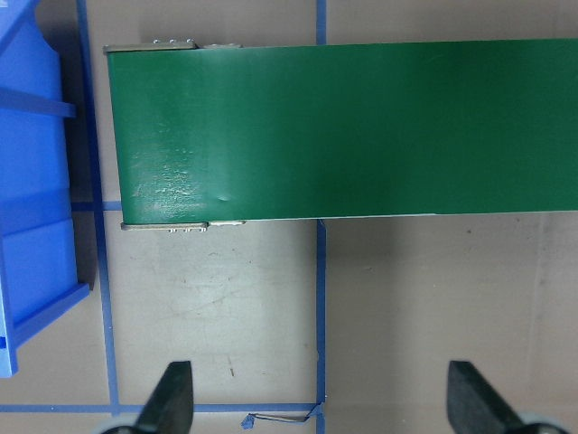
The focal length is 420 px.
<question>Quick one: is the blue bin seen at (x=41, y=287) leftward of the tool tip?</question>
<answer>yes</answer>
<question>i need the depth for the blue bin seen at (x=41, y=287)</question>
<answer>around 389 mm</answer>
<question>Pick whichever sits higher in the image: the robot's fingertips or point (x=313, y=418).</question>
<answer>the robot's fingertips</answer>
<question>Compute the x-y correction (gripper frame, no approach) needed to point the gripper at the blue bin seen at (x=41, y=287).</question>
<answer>left by 247 mm, then down by 32 mm</answer>
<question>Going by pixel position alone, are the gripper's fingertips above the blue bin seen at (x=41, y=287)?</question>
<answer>no</answer>
